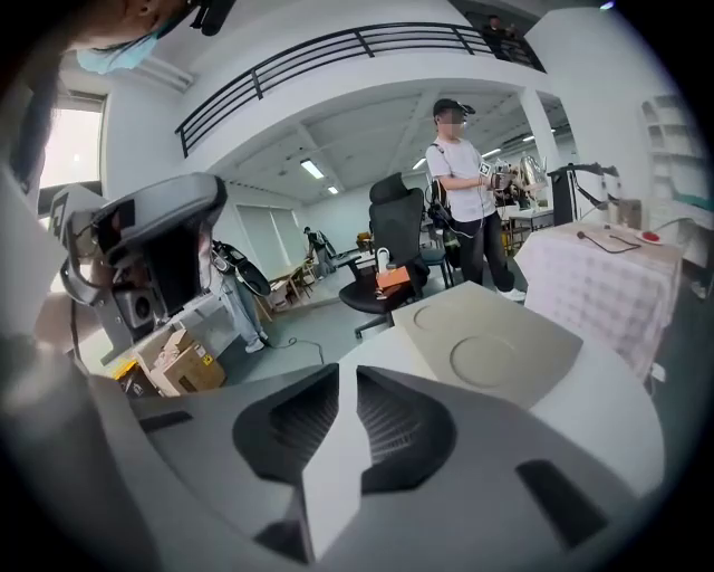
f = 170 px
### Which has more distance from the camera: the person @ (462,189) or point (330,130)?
Point (330,130)

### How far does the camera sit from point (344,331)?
1.68 m

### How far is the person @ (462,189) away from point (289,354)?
1.98 m

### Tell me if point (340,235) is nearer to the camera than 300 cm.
No

